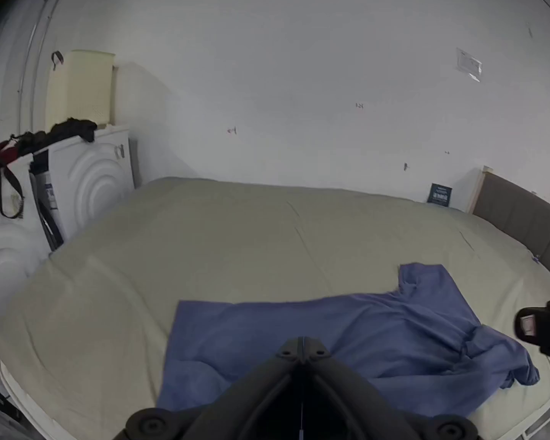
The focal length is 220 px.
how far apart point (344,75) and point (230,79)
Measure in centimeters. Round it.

57 centimeters

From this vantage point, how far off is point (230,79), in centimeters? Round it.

99 centimeters

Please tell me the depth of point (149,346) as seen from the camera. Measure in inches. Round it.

11 inches

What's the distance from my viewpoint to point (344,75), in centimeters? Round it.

92 centimeters

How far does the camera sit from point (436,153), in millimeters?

1019 millimeters

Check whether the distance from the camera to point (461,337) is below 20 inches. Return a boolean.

true

